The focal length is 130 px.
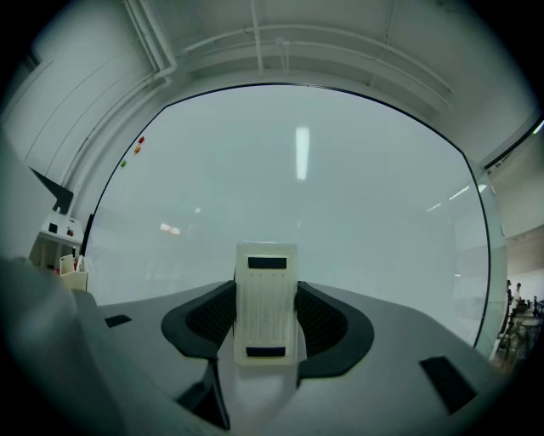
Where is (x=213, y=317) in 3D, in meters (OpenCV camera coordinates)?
(-0.035, 0.060, 0.062)

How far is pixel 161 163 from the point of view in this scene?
8.51 inches

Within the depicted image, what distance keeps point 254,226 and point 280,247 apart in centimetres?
5.4

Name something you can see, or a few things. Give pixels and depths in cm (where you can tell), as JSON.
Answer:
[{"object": "eraser", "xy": [266, 301], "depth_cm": 9.0}, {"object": "board", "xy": [340, 188]}]

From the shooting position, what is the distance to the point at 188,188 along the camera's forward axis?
0.178 meters

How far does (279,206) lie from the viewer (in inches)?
5.96

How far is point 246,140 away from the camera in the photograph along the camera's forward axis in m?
0.194

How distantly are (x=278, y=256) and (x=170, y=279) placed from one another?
6.32 inches

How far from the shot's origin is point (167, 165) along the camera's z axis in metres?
0.209

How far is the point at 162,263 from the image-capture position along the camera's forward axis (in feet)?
0.487

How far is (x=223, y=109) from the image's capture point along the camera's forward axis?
25.0 centimetres

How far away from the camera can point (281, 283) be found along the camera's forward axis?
95mm

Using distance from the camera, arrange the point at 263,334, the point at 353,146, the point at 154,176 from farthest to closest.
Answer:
the point at 154,176
the point at 353,146
the point at 263,334

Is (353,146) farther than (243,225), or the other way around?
(353,146)

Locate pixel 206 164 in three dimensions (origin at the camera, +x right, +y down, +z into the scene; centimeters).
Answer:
(-10.5, -8.7, 18.8)

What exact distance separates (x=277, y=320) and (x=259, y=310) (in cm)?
1.6

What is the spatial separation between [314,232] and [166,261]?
20.7cm

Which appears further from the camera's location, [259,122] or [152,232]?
[259,122]
